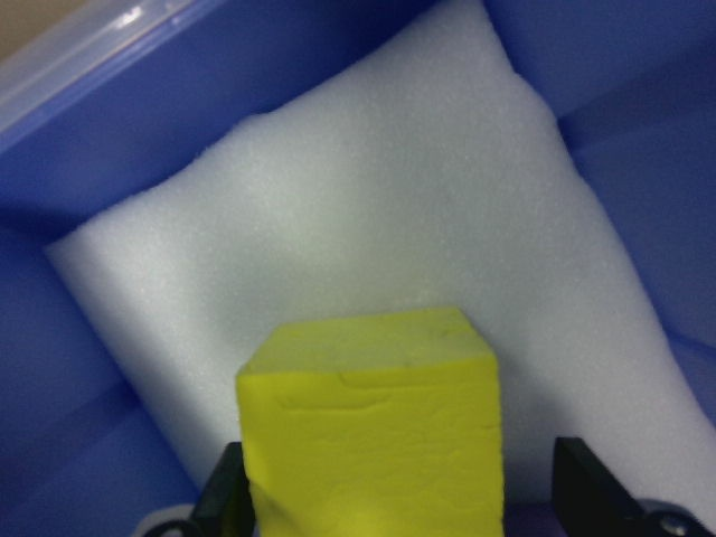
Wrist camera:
Depth to the spot at pixel (60, 271), please. Use mm. Format: JSON

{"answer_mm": 180}

How far from the camera would you say the spot at pixel (440, 374) is in mm? Format: JSON

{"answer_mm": 119}

Depth to the spot at pixel (197, 432), please. Use mm. Format: JSON

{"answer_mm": 185}

For this image, is the spot at pixel (212, 255) less than 100 millimeters away from the camera? Format: JSON

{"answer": false}

What distance separates the spot at pixel (422, 327) from the camera in mm? Format: JSON

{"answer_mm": 155}

How far is the spot at pixel (669, 77) from me, looking through this camera in mm? Format: JSON

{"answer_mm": 108}

